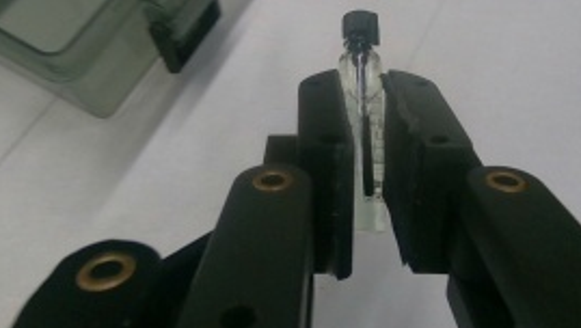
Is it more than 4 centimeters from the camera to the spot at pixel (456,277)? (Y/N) Y
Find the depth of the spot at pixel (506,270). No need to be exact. 6 centimeters
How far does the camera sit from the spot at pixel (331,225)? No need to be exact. 9 centimeters
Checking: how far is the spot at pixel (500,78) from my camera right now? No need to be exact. 16 centimeters
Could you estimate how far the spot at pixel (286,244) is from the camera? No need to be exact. 7 centimeters
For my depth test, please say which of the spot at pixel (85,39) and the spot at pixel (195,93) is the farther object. the spot at pixel (195,93)
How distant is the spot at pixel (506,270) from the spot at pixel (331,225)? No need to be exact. 3 centimeters
